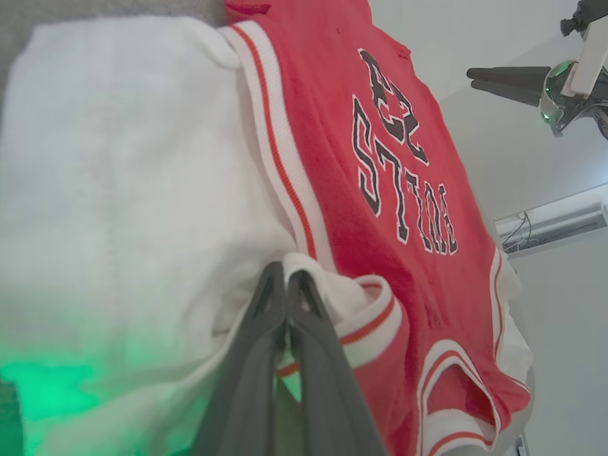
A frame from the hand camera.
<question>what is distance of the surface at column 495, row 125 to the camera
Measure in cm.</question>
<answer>Approximately 86.7 centimeters.</answer>
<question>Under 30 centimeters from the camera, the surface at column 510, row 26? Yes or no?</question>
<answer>No.</answer>
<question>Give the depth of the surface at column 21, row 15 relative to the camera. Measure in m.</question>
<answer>Approximately 0.074 meters.</answer>
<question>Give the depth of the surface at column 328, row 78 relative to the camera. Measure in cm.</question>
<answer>Approximately 17.0 centimeters.</answer>
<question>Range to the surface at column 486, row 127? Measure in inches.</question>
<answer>Approximately 34.4 inches.</answer>
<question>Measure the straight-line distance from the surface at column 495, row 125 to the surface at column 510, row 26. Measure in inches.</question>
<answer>Approximately 13.9 inches.</answer>
